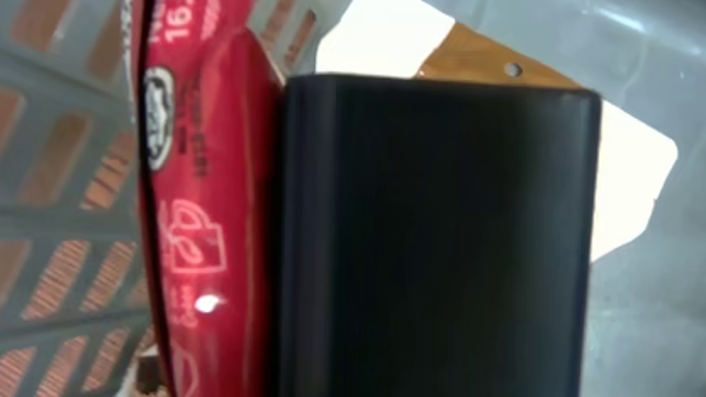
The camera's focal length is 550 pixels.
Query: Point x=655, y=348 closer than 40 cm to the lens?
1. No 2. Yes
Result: 2
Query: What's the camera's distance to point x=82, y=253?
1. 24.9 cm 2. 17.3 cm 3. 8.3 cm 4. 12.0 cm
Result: 2
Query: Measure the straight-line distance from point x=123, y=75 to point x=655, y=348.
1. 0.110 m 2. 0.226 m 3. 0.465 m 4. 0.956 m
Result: 2
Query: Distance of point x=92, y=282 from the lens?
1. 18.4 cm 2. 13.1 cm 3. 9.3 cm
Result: 1
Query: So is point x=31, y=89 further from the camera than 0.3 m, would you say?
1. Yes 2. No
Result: 2
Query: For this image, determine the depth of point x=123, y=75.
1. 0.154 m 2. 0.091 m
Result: 1
